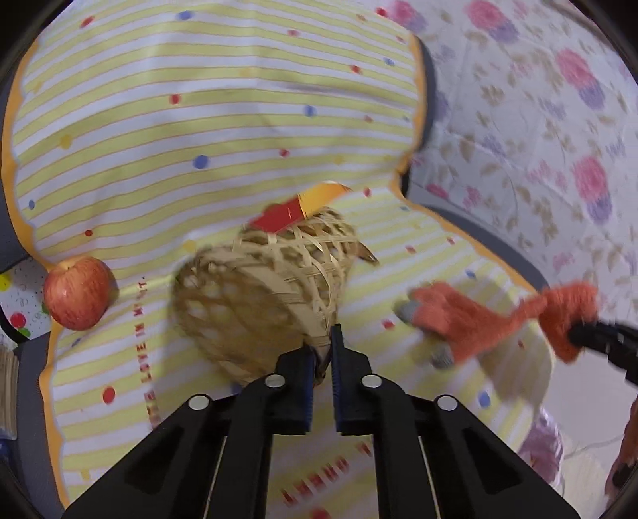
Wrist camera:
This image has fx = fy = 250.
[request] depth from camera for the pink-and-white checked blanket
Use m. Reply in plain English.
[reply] I can't tell, because I don't see any pink-and-white checked blanket.
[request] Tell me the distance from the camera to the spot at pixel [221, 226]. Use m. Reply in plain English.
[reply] The camera's distance to the spot at pixel [221, 226] comes out to 0.263 metres.
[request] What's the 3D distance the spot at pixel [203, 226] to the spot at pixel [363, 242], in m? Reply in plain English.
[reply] The Euclidean distance from the spot at pixel [203, 226] to the spot at pixel [363, 242] measures 0.191 metres.
